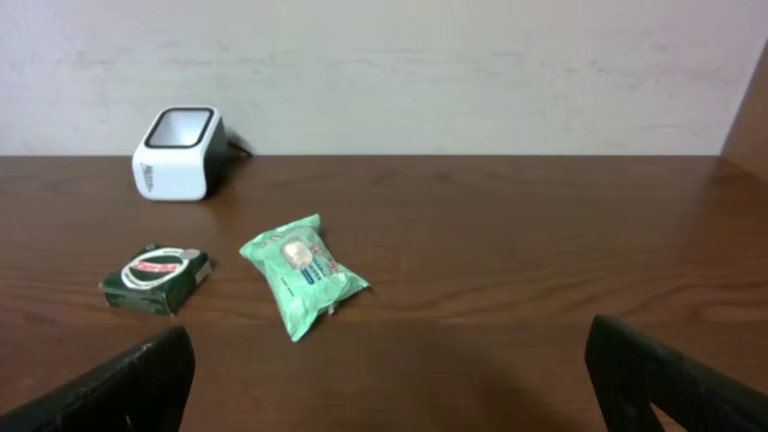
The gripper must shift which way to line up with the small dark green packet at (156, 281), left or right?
left

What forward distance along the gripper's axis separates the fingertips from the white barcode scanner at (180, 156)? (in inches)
14.7 inches

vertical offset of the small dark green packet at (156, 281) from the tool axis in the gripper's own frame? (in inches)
down 4.4 inches

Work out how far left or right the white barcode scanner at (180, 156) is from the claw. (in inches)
left 9.4 inches

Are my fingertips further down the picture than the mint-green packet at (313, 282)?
yes

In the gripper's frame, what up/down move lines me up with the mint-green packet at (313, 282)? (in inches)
down 4.3 inches

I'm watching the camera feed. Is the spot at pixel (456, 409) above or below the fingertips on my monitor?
below

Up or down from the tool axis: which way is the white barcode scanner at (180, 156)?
down

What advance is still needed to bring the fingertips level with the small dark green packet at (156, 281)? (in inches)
7.7 inches

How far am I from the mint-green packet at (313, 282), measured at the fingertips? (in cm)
22.7 centimeters

